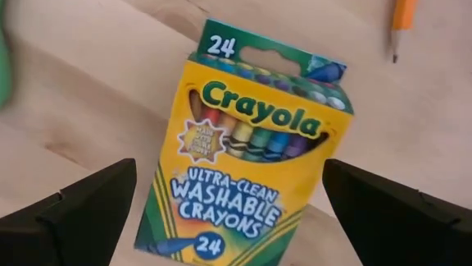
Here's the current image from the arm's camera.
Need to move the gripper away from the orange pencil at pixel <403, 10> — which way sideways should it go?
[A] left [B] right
[A] left
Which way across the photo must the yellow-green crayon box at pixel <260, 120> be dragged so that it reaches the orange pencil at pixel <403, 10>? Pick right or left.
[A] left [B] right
[B] right
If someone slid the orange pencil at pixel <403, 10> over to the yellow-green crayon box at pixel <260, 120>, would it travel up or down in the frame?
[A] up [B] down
[B] down
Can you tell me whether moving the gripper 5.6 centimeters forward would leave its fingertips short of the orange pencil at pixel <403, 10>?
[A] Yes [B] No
[B] No
